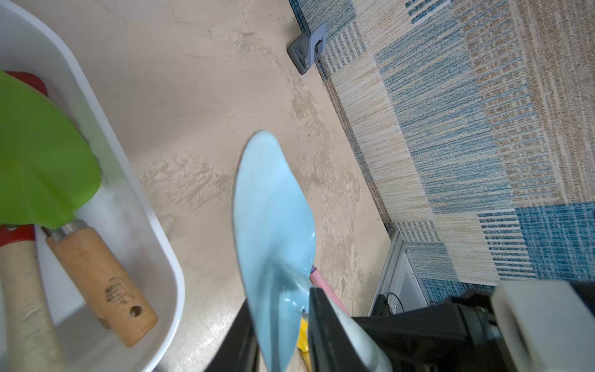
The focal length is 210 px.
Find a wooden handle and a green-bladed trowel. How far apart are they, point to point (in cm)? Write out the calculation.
Wooden handle: at (103, 281), depth ≈ 13.7 cm
Green-bladed trowel: at (41, 155), depth ≈ 15.1 cm
Offset across the image ≈ 9.9 cm
Depth offset = 15.1 − 13.7 = 1.4 cm
Total distance = √(offset across the image² + depth offset²) = √(9.9² + 1.4²) = 10.0 cm
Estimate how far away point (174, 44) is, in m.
0.262
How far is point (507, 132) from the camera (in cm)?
39.3
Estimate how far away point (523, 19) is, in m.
0.330
